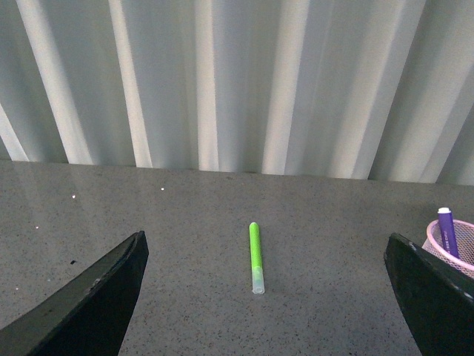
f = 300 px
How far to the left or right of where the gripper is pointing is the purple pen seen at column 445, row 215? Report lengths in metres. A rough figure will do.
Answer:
It's 0.27 metres to the right.
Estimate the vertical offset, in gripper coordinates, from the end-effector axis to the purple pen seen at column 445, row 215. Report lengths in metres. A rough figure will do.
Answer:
You'd move 0.16 metres down.
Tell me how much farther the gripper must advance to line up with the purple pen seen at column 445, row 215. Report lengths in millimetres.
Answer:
234 millimetres along the approach axis.
